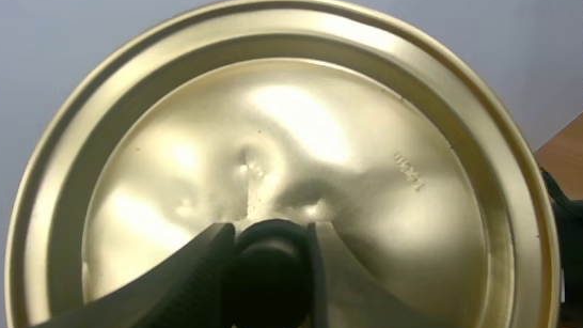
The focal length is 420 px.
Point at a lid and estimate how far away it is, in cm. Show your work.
Position in the image: (298, 108)
Edge pixels: (37, 147), (549, 210)
Apparent size = sqrt((549 - 37)**2 + (210 - 147)**2) = 516 px
Actual size ~ 16.6 cm
Distance from the camera = focal length * actual size / apparent size = 420 * 16.6 / 516 = 13.5 cm
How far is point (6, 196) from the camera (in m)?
0.33
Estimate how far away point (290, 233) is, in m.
0.12
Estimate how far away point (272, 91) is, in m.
0.14
